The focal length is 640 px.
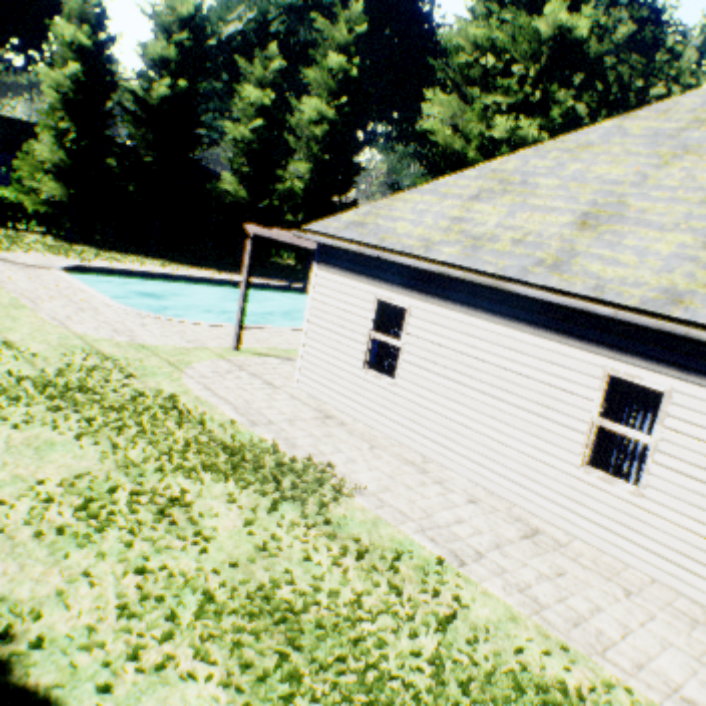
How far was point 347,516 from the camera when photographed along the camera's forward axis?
863 centimetres

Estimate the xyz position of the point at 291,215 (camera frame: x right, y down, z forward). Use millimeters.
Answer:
(-3691, -8756, 42006)

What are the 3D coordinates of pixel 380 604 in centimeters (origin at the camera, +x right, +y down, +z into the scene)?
(31, 266, 672)

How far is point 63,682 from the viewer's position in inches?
202

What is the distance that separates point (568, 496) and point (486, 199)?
5769 mm

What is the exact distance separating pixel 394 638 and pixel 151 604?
7.61 ft

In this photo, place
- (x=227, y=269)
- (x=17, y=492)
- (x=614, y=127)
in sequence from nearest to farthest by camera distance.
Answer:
(x=17, y=492) < (x=614, y=127) < (x=227, y=269)

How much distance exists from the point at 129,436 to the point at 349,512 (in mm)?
3738

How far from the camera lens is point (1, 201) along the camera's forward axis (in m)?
34.0

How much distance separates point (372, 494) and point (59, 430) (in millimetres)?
4716

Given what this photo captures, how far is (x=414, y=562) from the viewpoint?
25.0ft

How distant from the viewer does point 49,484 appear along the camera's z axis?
8257mm

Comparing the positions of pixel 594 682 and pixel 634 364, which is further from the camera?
pixel 634 364

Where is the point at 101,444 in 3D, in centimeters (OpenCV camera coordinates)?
(-358, 134, 970)

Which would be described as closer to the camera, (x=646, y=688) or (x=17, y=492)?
(x=646, y=688)

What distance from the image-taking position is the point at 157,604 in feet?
20.4

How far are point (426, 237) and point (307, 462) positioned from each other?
4.56 meters

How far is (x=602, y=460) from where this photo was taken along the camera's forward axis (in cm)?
913

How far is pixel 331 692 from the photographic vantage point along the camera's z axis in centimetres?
536

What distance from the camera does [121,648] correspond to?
557cm

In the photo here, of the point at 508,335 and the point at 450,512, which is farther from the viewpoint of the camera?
the point at 508,335

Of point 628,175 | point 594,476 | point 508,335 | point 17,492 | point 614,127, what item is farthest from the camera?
point 614,127

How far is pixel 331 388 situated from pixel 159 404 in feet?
11.4
